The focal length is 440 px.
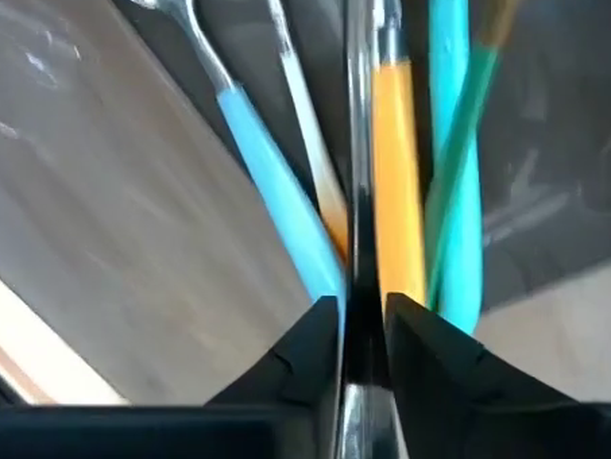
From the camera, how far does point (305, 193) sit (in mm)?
136

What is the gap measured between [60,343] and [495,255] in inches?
8.32

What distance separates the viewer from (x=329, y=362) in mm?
73

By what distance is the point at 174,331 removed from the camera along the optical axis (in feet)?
0.654

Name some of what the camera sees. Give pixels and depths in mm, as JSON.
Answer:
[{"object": "silver utensil", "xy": [360, 149], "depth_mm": 119}]

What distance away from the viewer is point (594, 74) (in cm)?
11.3

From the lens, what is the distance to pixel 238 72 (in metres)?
0.134

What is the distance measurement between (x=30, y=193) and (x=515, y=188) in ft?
0.611

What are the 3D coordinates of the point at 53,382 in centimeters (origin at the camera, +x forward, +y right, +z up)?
(24.3, -13.9, -8.4)

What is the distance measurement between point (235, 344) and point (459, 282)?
110 millimetres

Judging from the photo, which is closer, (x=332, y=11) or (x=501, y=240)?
(x=332, y=11)

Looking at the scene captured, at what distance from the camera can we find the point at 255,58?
131 mm

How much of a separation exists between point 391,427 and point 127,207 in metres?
0.127

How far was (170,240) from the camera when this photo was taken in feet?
0.577

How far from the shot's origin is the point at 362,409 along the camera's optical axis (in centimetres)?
11.0

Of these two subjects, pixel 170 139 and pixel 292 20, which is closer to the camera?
pixel 292 20

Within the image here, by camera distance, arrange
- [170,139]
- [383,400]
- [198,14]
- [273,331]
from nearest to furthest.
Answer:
[383,400]
[198,14]
[170,139]
[273,331]

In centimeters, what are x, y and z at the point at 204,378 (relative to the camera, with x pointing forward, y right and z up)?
(20.9, -4.8, -7.1)
